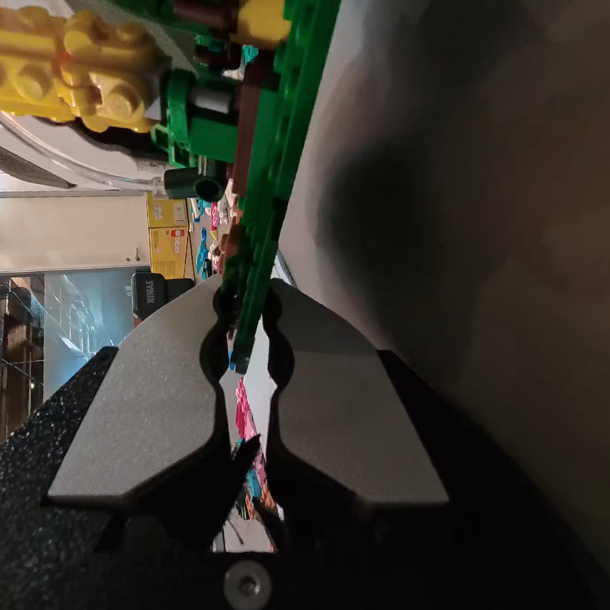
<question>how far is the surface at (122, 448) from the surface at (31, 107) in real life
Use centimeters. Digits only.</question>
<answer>6.8</answer>
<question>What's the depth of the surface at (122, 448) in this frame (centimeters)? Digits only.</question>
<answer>6.6</answer>
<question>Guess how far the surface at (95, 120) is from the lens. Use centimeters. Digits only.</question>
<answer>7.3</answer>
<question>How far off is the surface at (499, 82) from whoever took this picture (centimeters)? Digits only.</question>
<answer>7.7</answer>
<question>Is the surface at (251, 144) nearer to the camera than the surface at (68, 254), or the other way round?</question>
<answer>surface at (251, 144)</answer>
